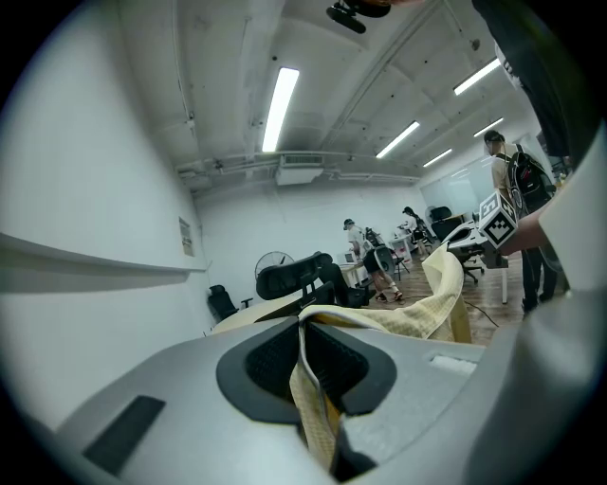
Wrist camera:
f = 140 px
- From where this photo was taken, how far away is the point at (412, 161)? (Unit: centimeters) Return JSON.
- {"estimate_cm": 466.1}
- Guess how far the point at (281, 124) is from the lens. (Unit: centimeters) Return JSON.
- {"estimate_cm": 151.6}
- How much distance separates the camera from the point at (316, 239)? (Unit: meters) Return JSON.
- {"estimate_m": 3.431}
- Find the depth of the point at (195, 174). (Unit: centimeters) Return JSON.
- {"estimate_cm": 205.5}
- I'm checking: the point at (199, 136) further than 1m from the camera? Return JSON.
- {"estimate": true}
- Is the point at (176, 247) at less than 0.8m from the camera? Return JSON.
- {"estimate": false}
